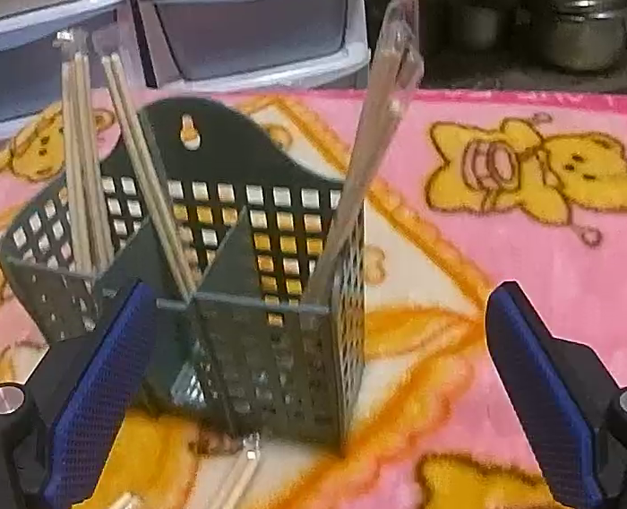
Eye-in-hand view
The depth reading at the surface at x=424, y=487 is 252 millimetres.
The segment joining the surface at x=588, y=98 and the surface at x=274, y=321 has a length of 516 millimetres.
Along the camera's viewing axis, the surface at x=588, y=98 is 561 millimetres out.
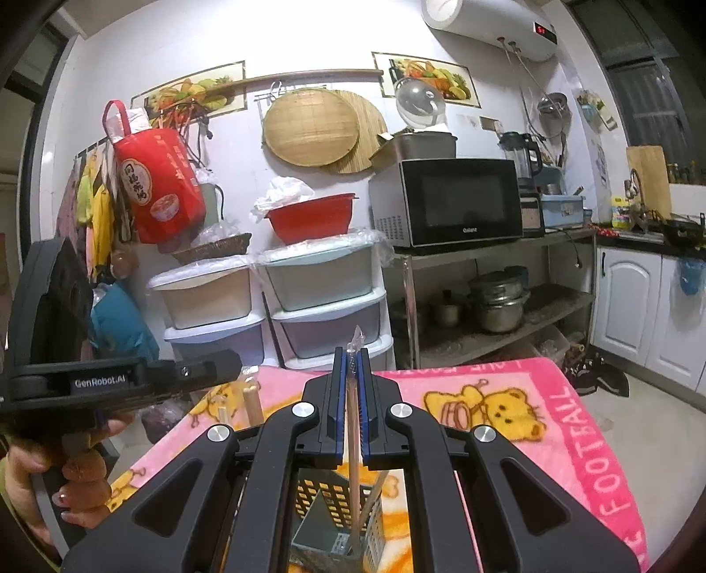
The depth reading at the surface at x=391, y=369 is 859 millimetres.
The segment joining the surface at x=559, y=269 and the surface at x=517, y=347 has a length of 687 millimetres.
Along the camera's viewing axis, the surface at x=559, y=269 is 1269 millimetres out.
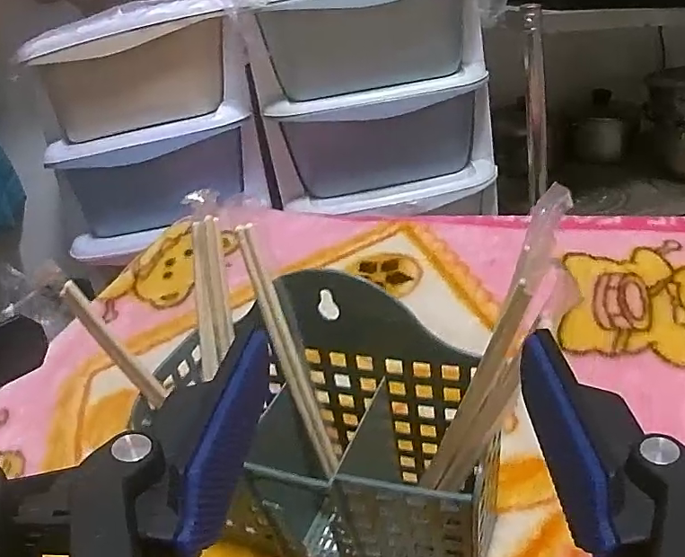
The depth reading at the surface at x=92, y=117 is 751 millimetres.
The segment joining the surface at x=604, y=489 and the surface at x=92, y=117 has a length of 842 millimetres.
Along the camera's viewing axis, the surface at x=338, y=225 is 670 millimetres out.
